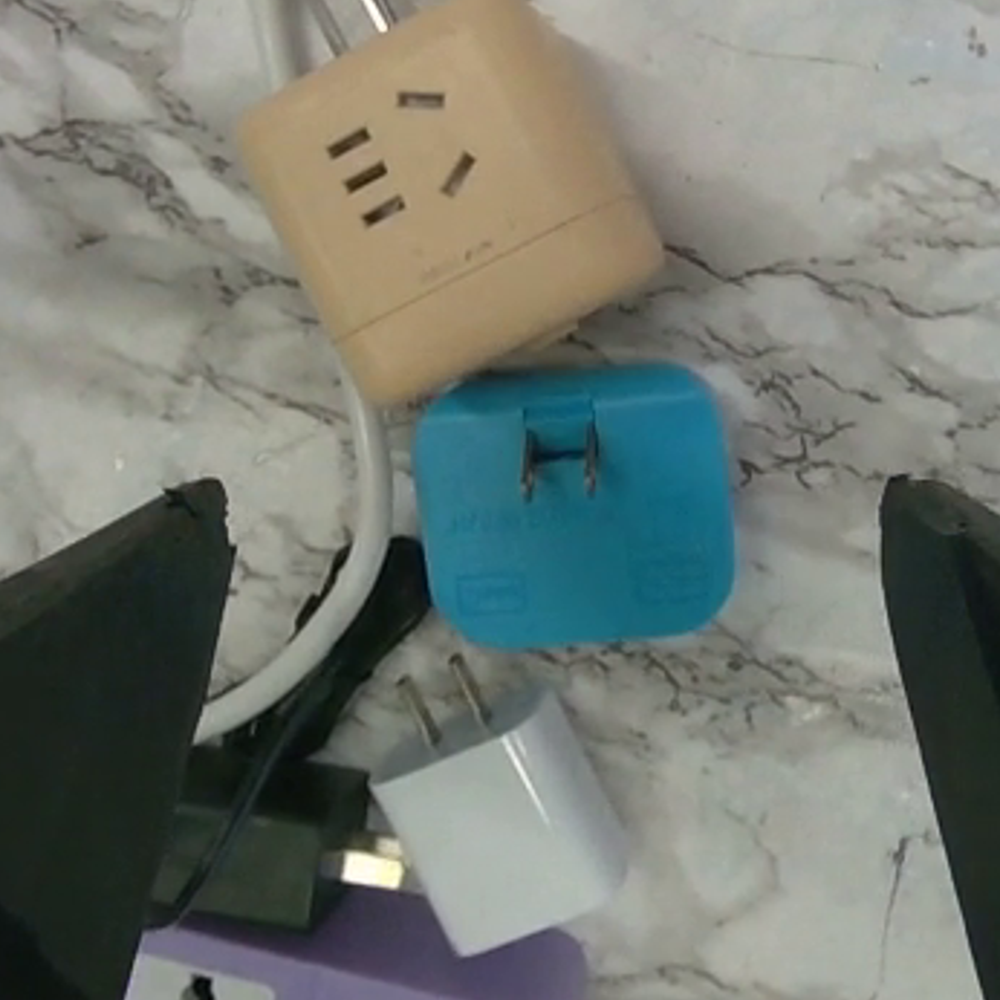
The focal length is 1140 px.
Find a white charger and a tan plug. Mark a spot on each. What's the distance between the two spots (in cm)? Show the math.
White charger: at (501, 816), depth ≈ 23.4 cm
Tan plug: at (443, 186), depth ≈ 18.9 cm
Gap across the image ≈ 12.3 cm
Depth gap = 23.4 - 18.9 = 4.5 cm
Straight-line distance = √(gap across the image² + depth gap²) = √(12.3² + 4.5²) = 13.1 cm
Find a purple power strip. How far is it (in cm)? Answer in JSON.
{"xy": [380, 981], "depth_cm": 23.9}
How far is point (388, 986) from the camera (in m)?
0.239
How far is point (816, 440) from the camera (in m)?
0.243
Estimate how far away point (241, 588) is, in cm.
26.3
